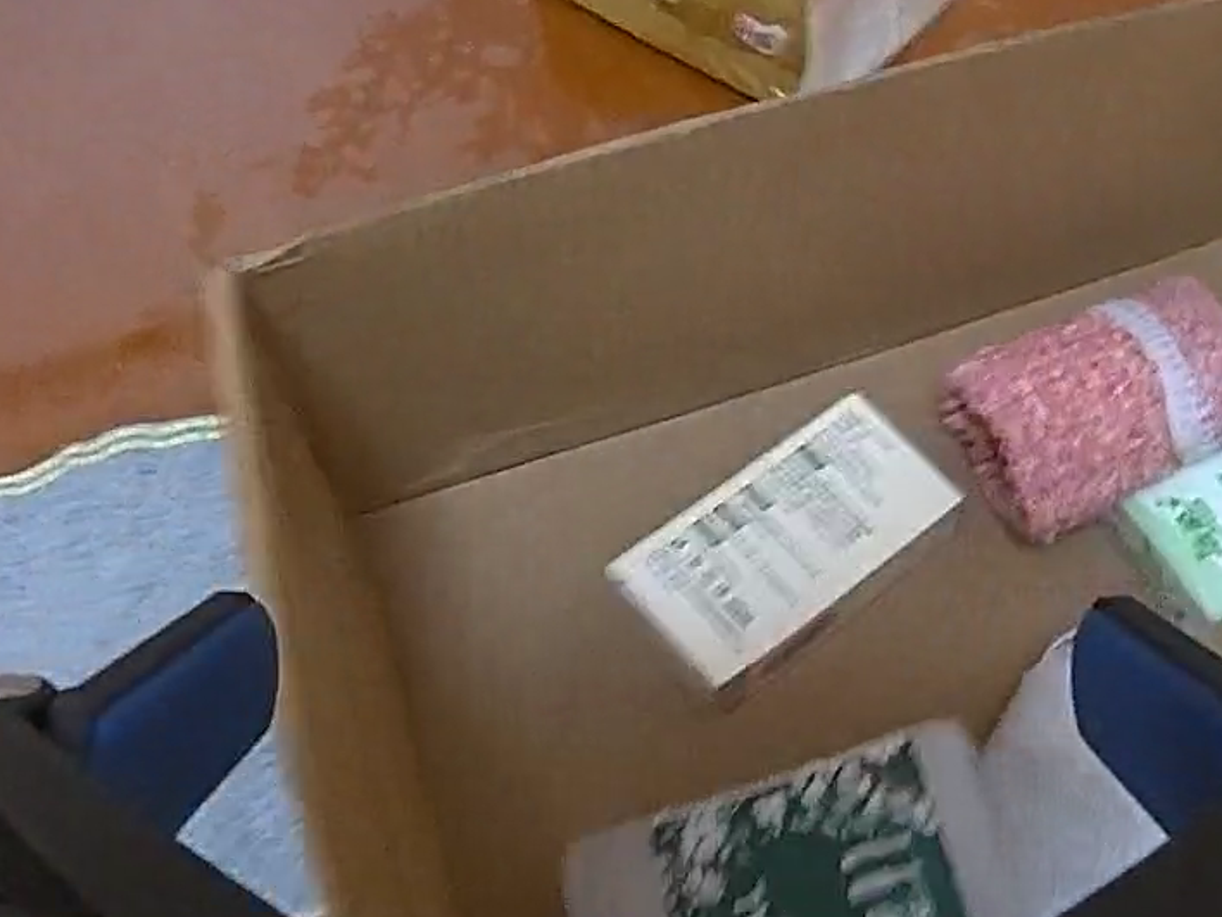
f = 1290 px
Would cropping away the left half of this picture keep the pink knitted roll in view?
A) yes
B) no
A
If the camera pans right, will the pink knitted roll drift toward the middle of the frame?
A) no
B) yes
B
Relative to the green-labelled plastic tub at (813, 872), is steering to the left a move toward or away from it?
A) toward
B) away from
B
